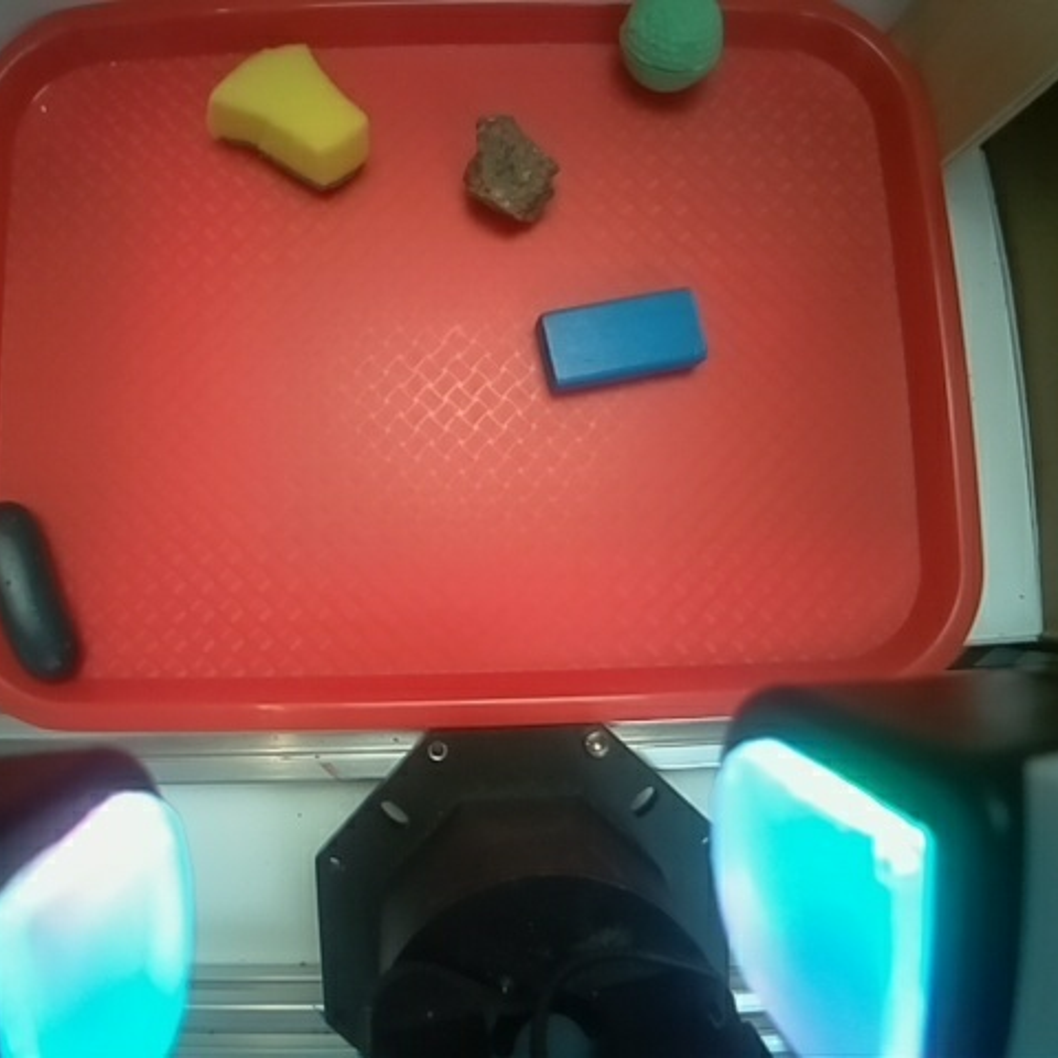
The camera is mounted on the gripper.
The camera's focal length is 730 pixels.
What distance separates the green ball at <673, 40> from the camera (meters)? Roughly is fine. 0.27 m
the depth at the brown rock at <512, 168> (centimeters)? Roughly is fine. 28 cm
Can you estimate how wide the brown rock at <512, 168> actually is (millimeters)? 34 mm
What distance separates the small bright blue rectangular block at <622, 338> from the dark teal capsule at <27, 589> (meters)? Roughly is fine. 0.25 m
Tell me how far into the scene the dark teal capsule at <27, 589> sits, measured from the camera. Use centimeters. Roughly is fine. 27 cm
